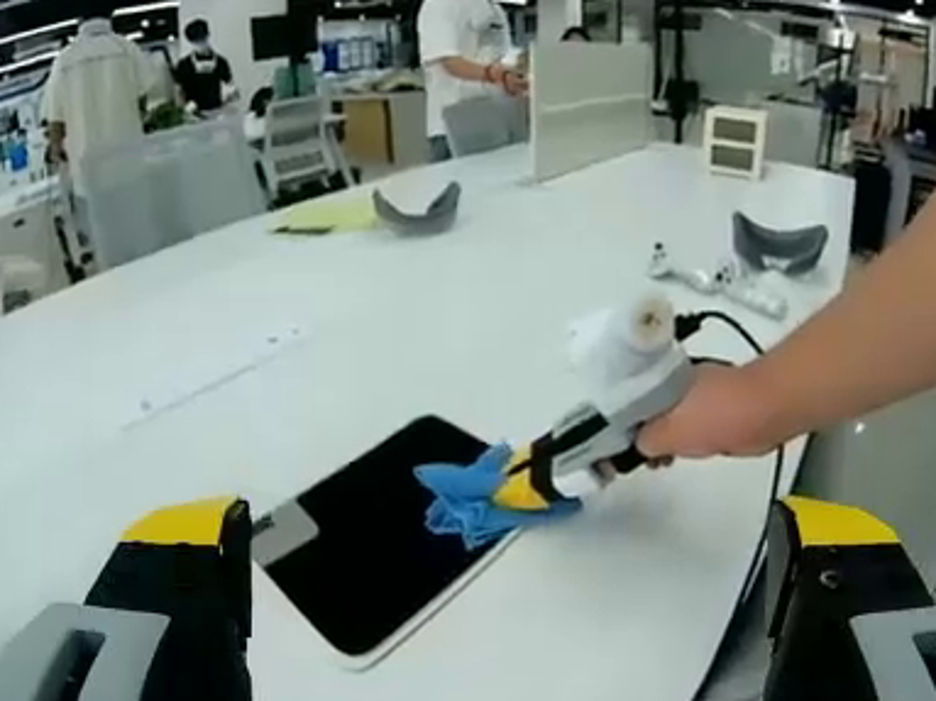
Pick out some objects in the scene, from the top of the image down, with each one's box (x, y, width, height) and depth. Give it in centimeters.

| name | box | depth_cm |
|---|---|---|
| black monitor | [252, 10, 66, 51] | 371.2 |
| white desk divider | [530, 42, 123, 139] | 144.9 |
| white office chair | [261, 95, 93, 105] | 308.5 |
| gray chair | [442, 95, 88, 64] | 181.9 |
| white small box | [704, 105, 63, 73] | 141.3 |
| gray chair | [81, 112, 183, 157] | 103.6 |
| gray curved headset | [371, 181, 91, 53] | 103.3 |
| gray curved headset | [733, 212, 95, 64] | 79.7 |
| white plastic device | [648, 242, 139, 78] | 72.7 |
| black tablet | [252, 415, 242, 242] | 34.9 |

